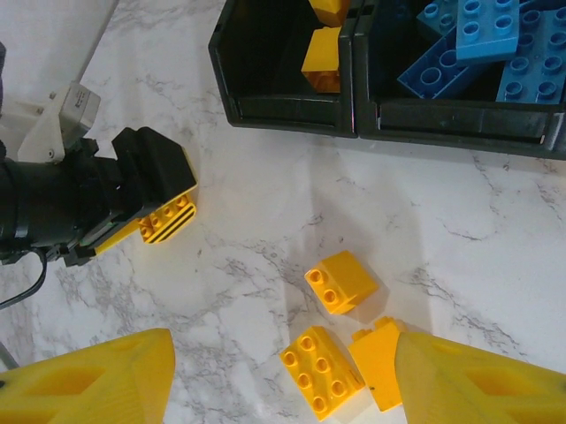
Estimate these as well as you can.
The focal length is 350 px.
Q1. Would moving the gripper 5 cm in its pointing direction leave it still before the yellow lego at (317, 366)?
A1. Yes.

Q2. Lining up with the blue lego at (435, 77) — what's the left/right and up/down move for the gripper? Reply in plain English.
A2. Lining up the fingers on the blue lego at (435, 77) means moving them 10.1 cm to the right and 5.9 cm up.

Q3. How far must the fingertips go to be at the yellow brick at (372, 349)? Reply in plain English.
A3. Straight-line range from the fingertips to the yellow brick at (372, 349): 12.2 cm.

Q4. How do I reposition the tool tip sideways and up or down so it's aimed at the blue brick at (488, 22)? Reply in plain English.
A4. In the wrist camera view, aligning the jaws with the blue brick at (488, 22) takes a move of 11.7 cm to the right and 9.0 cm up.

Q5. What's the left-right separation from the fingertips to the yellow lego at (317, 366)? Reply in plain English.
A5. Laterally, the yellow lego at (317, 366) lies away from the gripper tips by 2.0 cm to the right.

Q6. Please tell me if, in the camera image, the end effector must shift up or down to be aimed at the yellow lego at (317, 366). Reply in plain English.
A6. For pointing at the yellow lego at (317, 366), the required shift in the wrist image is down.

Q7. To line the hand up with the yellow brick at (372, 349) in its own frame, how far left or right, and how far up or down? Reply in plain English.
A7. To line the gripper up with the yellow brick at (372, 349) in its own frame, it should move 4.9 cm to the right and 7.9 cm down.

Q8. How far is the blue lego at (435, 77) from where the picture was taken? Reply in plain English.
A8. Relative to the camera, the blue lego at (435, 77) sits at a depth of 23.3 cm.

